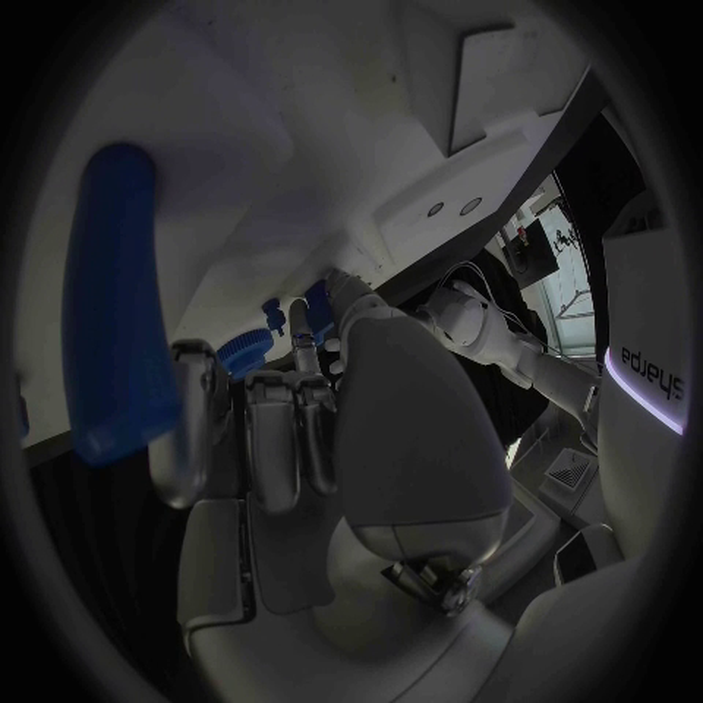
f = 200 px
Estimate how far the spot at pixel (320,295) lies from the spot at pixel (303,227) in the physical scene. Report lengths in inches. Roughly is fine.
The distance is about 2 in.
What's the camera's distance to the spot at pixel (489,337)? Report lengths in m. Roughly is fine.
Its depth is about 0.34 m.
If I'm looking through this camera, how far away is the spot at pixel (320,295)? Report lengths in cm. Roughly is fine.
It's roughly 13 cm from the lens.
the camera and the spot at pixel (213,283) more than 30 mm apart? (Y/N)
Y
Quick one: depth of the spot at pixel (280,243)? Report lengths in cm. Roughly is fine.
Estimated at 9 cm.
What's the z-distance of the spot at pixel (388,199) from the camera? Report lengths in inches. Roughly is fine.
That's 4 in.
